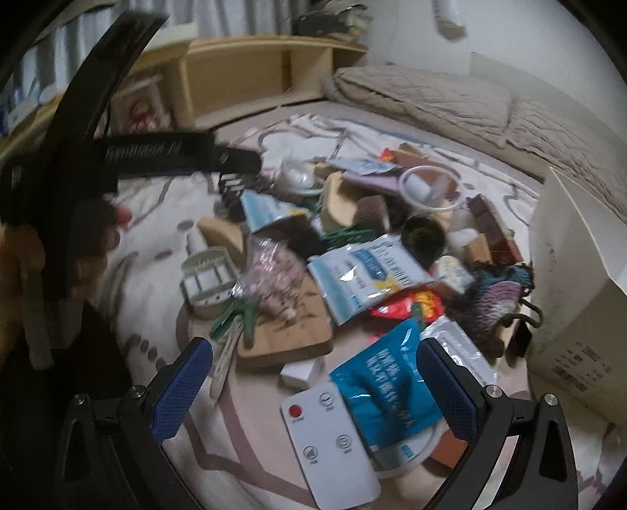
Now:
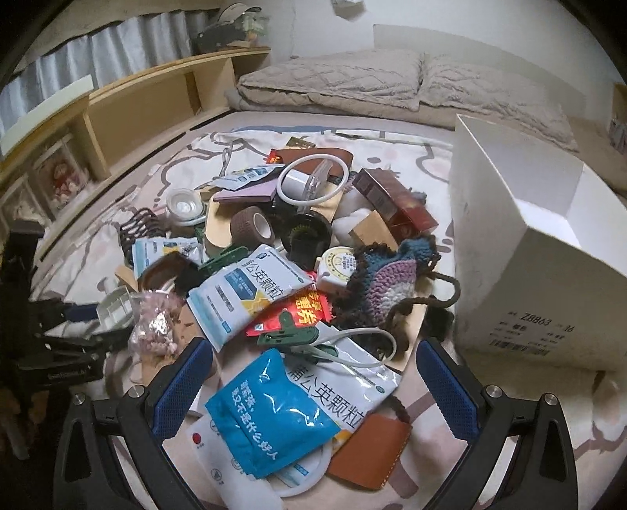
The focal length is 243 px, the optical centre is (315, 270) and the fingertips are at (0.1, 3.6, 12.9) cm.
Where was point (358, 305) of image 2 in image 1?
[470, 310]
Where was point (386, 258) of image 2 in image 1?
[494, 276]
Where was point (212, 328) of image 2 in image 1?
[338, 300]
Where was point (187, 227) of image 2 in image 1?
[295, 196]
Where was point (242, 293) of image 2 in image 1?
[373, 274]
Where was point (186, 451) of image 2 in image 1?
[278, 424]
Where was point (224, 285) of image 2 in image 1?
[354, 261]
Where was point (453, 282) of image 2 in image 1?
[537, 310]
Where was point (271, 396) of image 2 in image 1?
[412, 367]
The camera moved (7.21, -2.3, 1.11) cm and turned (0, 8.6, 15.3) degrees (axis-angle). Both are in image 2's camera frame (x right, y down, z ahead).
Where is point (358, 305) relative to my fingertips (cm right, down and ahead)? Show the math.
Same point in image 1: (470, 310)
Lens distortion: too large to triangulate
Depth ≈ 17.0 cm
Right of the camera = (x - centre x) · depth / focal length = (358 - 315) · 17.0 / 243 = 3.0 cm
Down from the camera = (y - centre y) · depth / focal length = (305 - 270) · 17.0 / 243 = 2.4 cm
Offset = (right, down, depth) - fingertips = (3.0, 2.4, 17.0) - (0.1, 3.6, 12.9) = (2.9, -1.2, 4.1) cm
Would closing now pinch that exact spot? no
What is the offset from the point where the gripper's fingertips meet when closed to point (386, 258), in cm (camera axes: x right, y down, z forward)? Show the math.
Same point in image 1: (494, 276)
Lens distortion: too large to triangulate
Depth ≈ 18.2 cm
Right of the camera = (x - centre x) · depth / focal length = (386 - 315) · 18.2 / 243 = 5.3 cm
Down from the camera = (y - centre y) · depth / focal length = (258 - 270) · 18.2 / 243 = -0.9 cm
Offset = (right, down, depth) - fingertips = (5.3, -0.9, 18.2) - (0.1, 3.6, 12.9) = (5.2, -4.5, 5.3) cm
Would closing now pinch that exact spot? no
